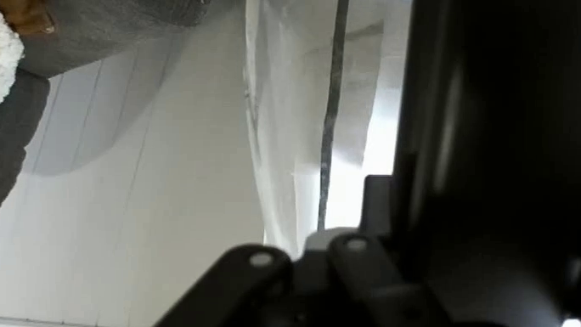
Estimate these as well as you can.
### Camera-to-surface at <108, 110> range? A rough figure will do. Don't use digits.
One hundred sixty-three centimetres.

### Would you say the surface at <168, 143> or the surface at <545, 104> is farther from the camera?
The surface at <168, 143>.

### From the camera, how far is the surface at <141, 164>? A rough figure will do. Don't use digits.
One hundred sixty-five centimetres.

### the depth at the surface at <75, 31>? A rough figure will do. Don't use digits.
Ninety-seven centimetres.

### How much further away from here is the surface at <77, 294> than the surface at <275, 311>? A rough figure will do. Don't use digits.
One hundred thirty-eight centimetres.

